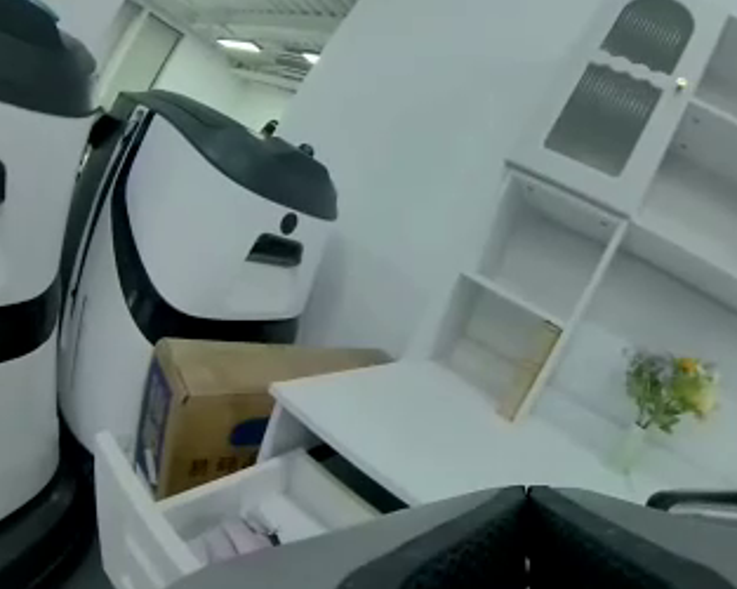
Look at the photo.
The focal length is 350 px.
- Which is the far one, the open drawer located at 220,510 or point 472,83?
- point 472,83
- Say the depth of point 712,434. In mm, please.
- about 588 mm
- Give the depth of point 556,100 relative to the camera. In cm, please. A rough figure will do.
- about 68 cm
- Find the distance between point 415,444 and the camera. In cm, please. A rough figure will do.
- about 52 cm
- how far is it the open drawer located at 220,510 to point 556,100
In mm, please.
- about 994 mm
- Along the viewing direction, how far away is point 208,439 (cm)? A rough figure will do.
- about 63 cm
